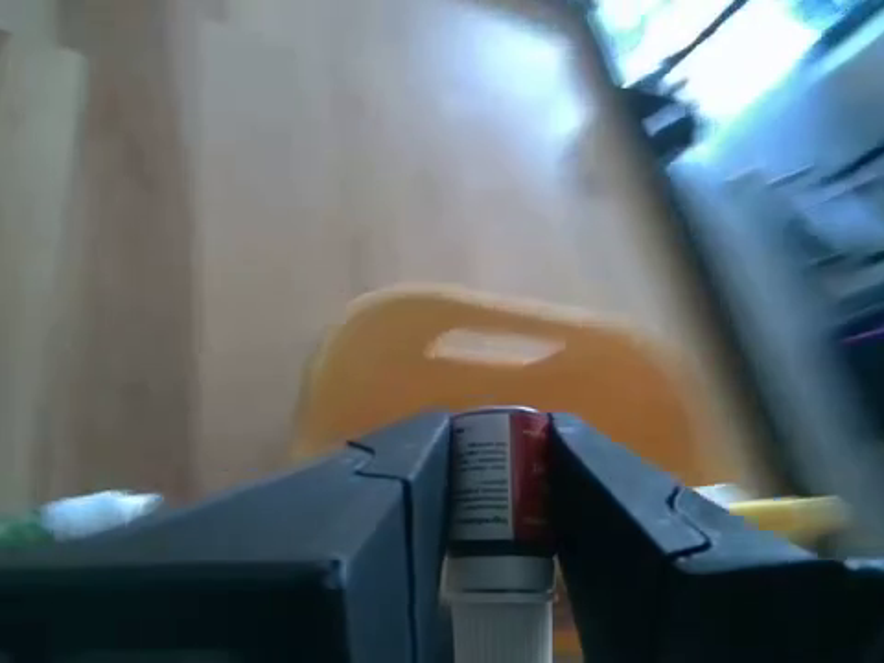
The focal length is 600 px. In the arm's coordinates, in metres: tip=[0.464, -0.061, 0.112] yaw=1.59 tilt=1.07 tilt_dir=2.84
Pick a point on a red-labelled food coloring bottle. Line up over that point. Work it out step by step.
Red-labelled food coloring bottle: at (483, 483)
Spot straight below the gripper: (294, 571)
Gap right in the picture ≈ -0.010 m, after correcting for the viewing angle (in raw pixels, the point is right of the landing spot)
Gap up in the picture ≈ -0.015 m, after correcting for the viewing angle (in raw pixels, the point is above the landing spot)
Picture right, in the arm's axes = (cos(yaw), sin(yaw)) = (cos(1.59), sin(1.59)) = (-0.019, 1.000)
Picture up, in the arm's axes = (-sin(yaw), cos(yaw)) = (-1.000, -0.019)
Move = gap right × picture right + gap up × picture up = -0.010 × (-0.019, 1.000) + (-0.015) × (-1.000, -0.019) = (0.015, -0.010) m
New position = tip + move = (0.464, -0.061) + (0.015, -0.010) = (0.479, -0.071) m
Distance to move = √(0.015² + (-0.010)²) = 0.018 m
Lined up to begin with (within 0.02 m)? 0.018 < 0.02, so yes
